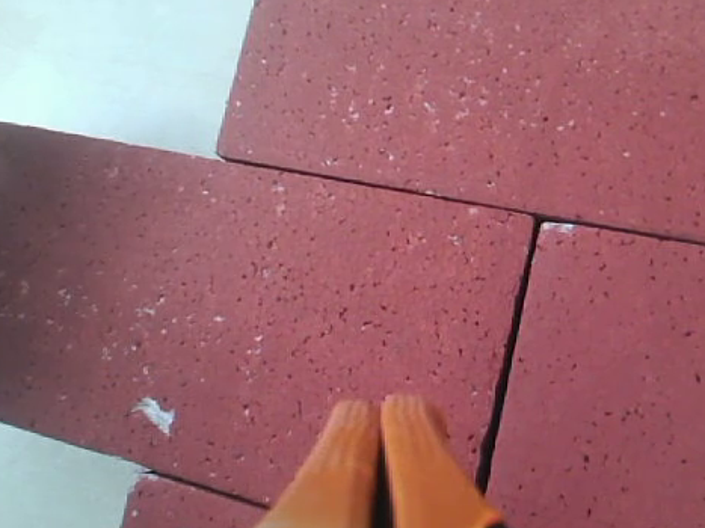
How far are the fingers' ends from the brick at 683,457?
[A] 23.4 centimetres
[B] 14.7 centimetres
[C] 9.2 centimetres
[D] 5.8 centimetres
B
